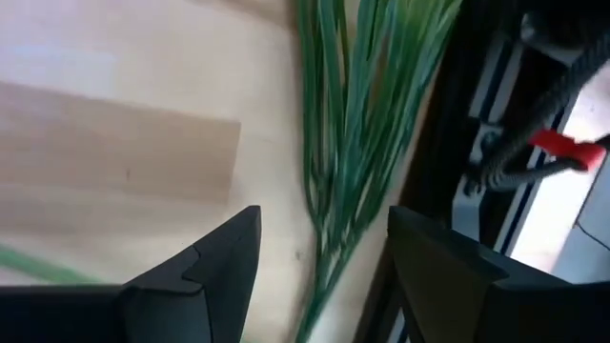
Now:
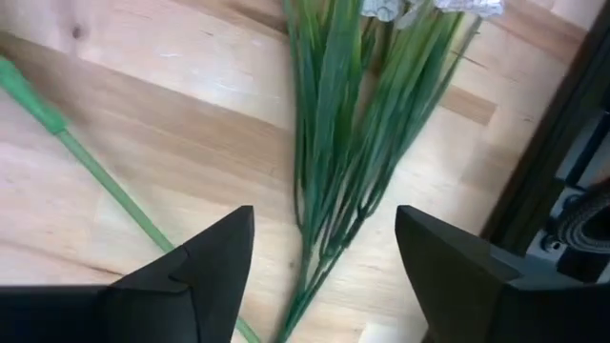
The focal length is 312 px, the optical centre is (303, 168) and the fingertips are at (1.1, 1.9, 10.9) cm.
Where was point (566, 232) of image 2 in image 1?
[489, 175]
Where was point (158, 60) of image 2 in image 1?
out of view
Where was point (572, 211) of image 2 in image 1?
[494, 154]
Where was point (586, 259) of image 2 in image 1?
[498, 196]
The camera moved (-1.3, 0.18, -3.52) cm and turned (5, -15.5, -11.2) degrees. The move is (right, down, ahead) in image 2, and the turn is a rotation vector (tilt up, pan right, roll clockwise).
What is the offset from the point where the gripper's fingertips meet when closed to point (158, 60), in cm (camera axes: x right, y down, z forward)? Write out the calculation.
Match in image 1: out of view, so can't triangulate
Depth: about 12.8 cm
Right of the camera = (x - centre x) * depth / focal length = (158 - 303) * 12.8 / 312 = -5.9 cm
Down from the camera = (y - centre y) * depth / focal length = (60 - 168) * 12.8 / 312 = -4.4 cm
From the fingertips = (right, down, depth) - fingertips = (-5.9, -4.4, 12.8) - (1.1, 1.9, 10.9) = (-7.0, -6.3, 1.9) cm
Between the fingers? no
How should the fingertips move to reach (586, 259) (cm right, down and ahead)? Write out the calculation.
Match in image 1: (498, 196)
Lens distortion: small
Corrected for the turn = (498, 196) rotated by (-5, 15.5, 11.2) degrees = (633, 292)
Disparity in x = 633 - 586 = 47 px
Pixels from centre = 633 - 303 = 330 px
Depth = (focal length * move right - pixels from centre * move ahead) / disparity = (312 * (-1.3) - 330 * (-3.52)) / 47 = (-405.6 - (-1161.6)) / 47 = 756 / 47 = 16.1 cm
Right of the camera: about 14.8 cm
Down from the camera: about 4.8 cm
From the fingertips = (right, down, depth) - fingertips = (14.8, 4.8, 16.1) - (1.1, 1.9, 10.9) = (13.7, 2.9, 5.2) cm
Between the fingers? no
